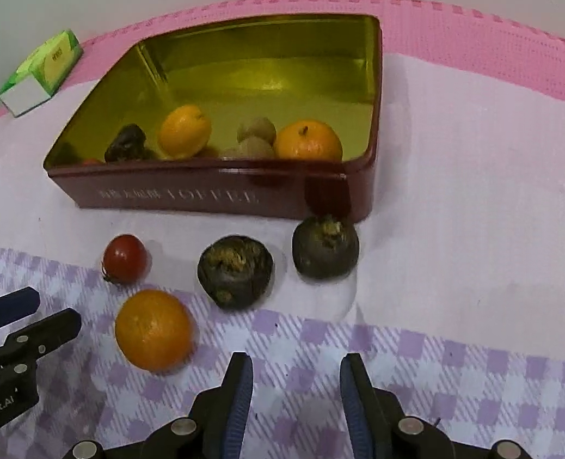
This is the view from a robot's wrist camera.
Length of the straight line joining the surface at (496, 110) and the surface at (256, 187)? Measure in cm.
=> My estimate is 20.5 cm.
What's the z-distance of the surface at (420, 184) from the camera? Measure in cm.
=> Somewhere near 19.4 cm.
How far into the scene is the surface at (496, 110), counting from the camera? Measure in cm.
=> 22.1 cm, roughly.
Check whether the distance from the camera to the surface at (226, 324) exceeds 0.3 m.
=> no
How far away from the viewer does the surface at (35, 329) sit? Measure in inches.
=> About 5.5 in from the camera.
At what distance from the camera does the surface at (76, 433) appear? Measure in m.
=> Close to 0.150 m.
